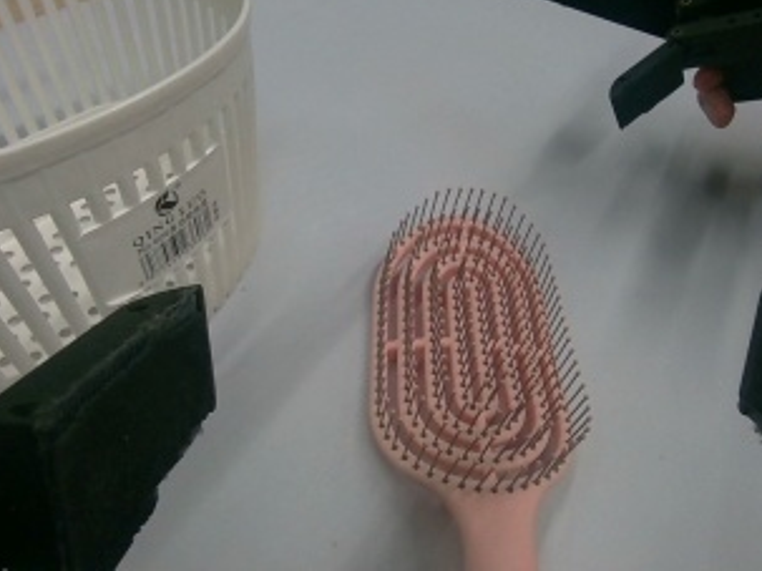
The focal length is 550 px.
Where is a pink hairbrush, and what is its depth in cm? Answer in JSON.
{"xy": [481, 411], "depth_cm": 18.5}
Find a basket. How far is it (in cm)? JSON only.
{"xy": [76, 187], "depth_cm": 12.4}
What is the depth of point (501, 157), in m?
0.311
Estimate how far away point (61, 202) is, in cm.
12.4
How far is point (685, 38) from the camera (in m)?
0.260
